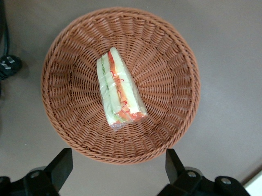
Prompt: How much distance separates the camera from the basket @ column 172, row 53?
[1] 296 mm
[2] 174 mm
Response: [1] 296 mm

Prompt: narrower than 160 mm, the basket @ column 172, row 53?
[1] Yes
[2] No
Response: [2] No

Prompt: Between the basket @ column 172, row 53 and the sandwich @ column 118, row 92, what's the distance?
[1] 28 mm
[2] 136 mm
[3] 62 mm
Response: [2] 136 mm

